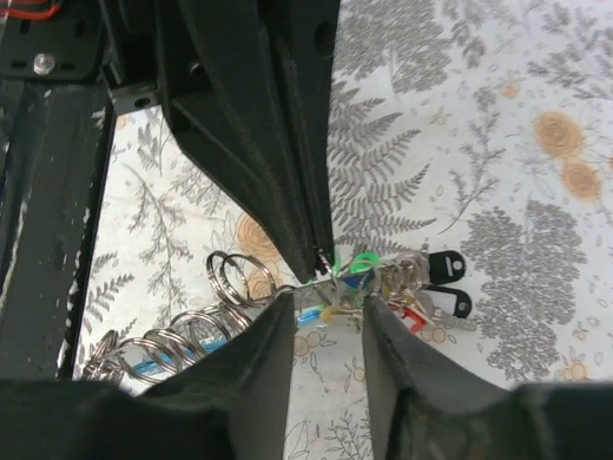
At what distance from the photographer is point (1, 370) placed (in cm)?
28.4

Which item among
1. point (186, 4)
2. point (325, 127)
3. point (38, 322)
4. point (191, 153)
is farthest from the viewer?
point (38, 322)

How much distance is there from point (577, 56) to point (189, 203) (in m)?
0.334

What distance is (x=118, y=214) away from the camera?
321 millimetres

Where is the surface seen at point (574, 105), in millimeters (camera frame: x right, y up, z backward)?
(214, 99, -358)

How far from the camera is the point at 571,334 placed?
11.69 inches

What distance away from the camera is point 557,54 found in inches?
14.75

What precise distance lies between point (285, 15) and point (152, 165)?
0.229 m

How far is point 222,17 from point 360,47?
10.88 inches

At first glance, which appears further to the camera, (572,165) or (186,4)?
(572,165)

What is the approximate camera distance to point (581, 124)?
0.353 meters

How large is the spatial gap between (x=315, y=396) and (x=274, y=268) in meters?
0.087

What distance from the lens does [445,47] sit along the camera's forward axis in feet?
1.228

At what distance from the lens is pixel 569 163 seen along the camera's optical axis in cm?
34.1

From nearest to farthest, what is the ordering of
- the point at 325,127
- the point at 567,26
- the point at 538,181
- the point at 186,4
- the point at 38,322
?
the point at 186,4
the point at 325,127
the point at 38,322
the point at 538,181
the point at 567,26

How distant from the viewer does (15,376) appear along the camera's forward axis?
284 mm

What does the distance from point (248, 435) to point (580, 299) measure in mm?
310

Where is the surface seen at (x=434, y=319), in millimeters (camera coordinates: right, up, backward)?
(84, -59, -298)

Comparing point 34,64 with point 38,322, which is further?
point 34,64

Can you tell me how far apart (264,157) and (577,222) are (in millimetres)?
277

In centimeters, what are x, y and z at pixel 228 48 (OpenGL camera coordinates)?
(-2.1, 4.8, -12.5)

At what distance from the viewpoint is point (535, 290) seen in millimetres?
307

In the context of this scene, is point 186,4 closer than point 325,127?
Yes
